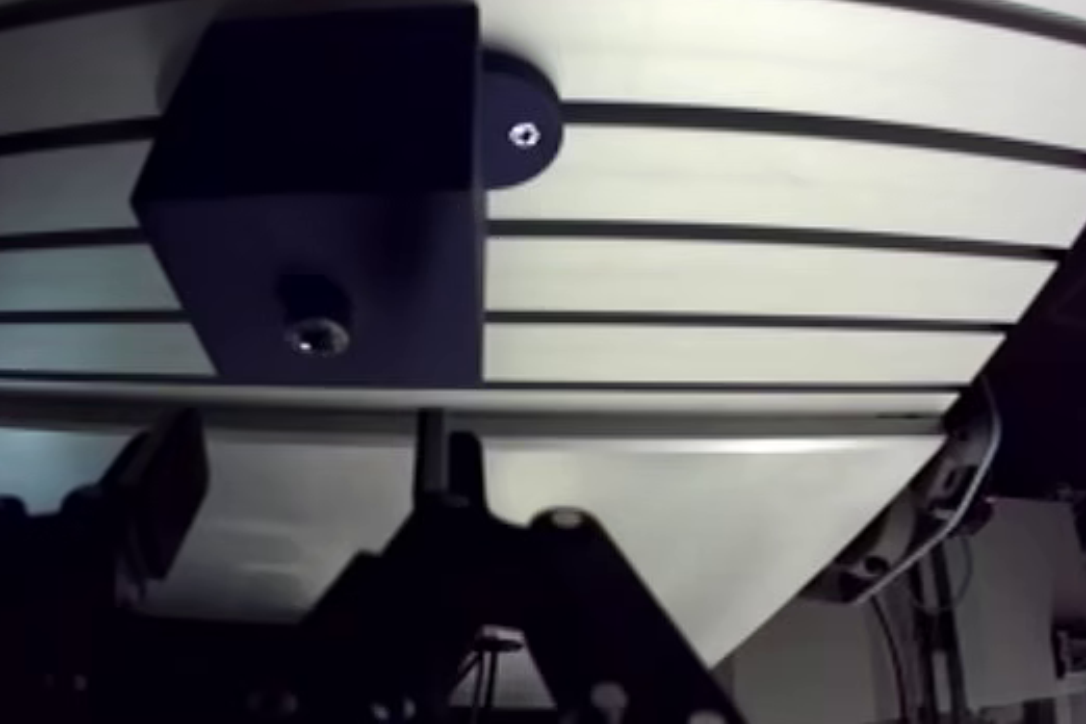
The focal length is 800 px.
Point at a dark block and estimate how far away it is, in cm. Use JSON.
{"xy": [308, 192], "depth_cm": 15.8}
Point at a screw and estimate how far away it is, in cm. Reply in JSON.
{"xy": [523, 136], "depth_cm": 21.6}
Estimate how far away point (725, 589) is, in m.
0.54
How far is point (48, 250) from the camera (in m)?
0.28
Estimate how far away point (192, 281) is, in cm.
18.1
